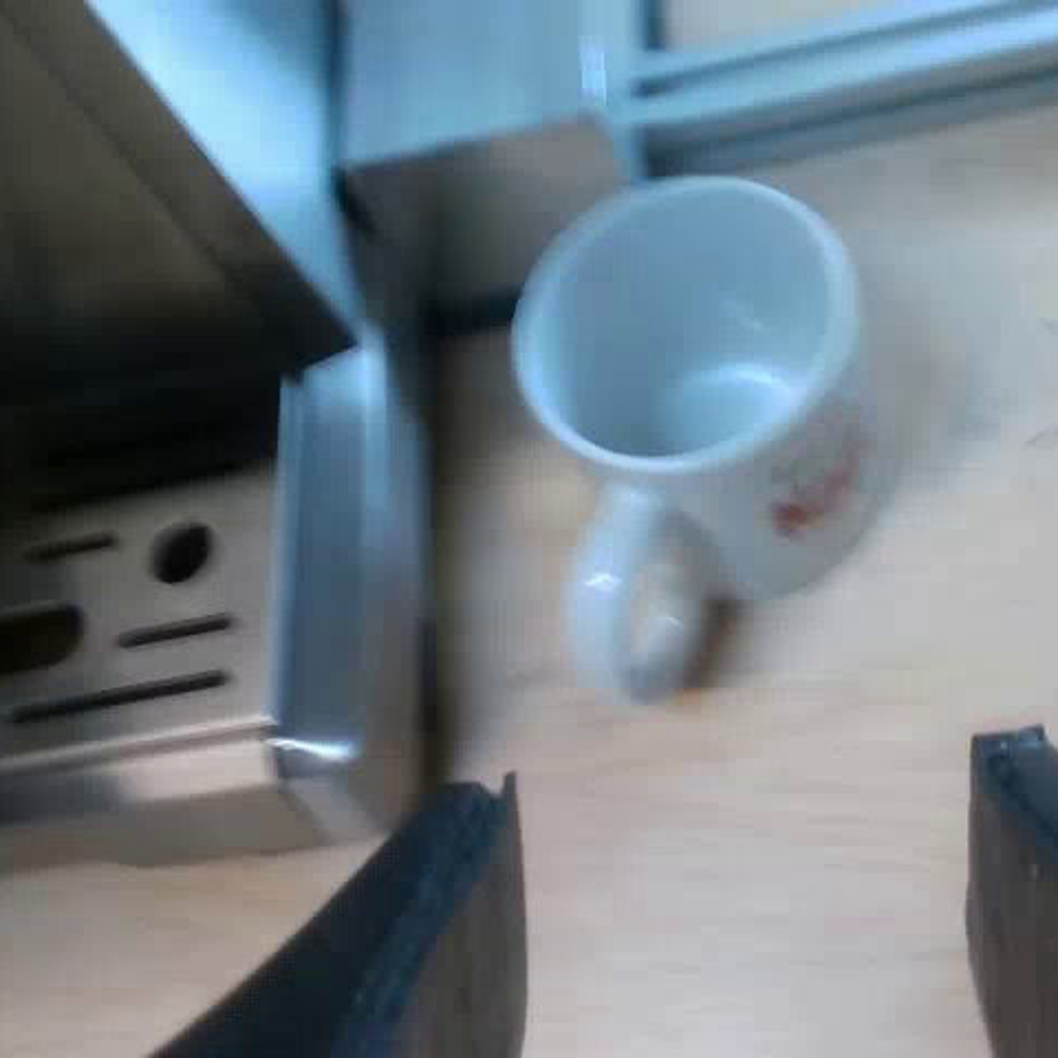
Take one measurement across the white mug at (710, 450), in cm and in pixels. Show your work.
True span ≈ 11.6 cm
Opposite edges: (657, 184), (741, 599)
Apparent span = √((741 − 657)² + (599 − 184)²) = 423 px
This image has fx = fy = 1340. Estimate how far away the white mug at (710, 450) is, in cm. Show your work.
Distance from the camera = focal length × true span / apparent span = 1340 × 11.6 / 423 = 36.7 cm
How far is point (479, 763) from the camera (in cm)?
39.0
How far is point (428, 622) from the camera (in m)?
0.41
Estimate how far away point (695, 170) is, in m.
0.45
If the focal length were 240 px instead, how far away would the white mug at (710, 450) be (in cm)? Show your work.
Distance from the camera = focal length × true span / apparent span = 240 × 11.6 / 423 = 6.6 cm
